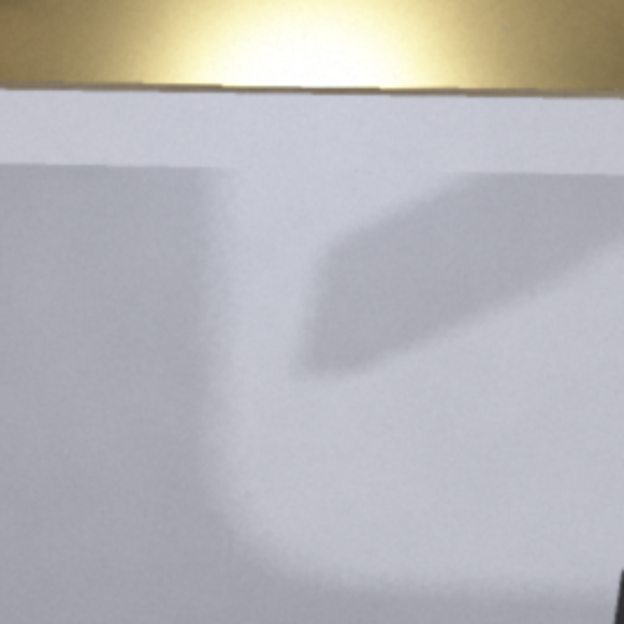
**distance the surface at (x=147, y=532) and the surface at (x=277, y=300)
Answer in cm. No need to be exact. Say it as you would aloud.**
Five centimetres.

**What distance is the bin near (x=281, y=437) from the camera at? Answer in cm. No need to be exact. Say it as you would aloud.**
Fifteen centimetres.

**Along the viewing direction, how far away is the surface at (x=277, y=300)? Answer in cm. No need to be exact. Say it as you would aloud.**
Fourteen centimetres.

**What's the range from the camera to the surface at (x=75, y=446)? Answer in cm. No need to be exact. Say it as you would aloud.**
Fifteen centimetres.

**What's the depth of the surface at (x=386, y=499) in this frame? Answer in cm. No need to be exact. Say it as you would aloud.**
Fifteen centimetres.

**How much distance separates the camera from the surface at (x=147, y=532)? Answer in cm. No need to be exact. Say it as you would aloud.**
Fifteen centimetres.

